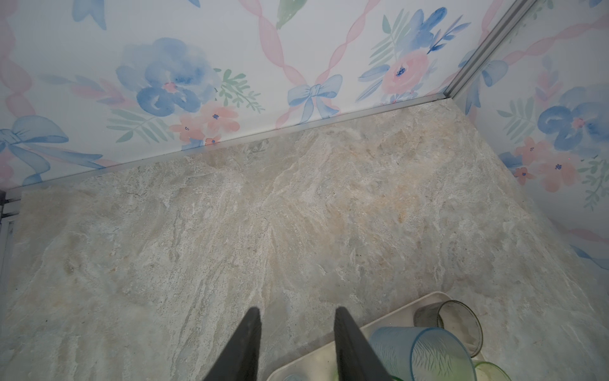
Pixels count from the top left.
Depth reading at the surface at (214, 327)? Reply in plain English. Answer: 363 mm or so.
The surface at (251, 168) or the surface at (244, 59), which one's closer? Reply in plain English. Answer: Should be the surface at (244, 59).
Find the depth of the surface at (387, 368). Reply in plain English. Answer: 294 mm, roughly.
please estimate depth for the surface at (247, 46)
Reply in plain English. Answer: Estimated at 383 mm.
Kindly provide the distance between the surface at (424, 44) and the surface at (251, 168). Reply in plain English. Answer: approx 521 mm
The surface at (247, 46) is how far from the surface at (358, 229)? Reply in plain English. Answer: Around 399 mm.
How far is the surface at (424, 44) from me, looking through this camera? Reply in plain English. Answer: Its depth is about 537 mm.
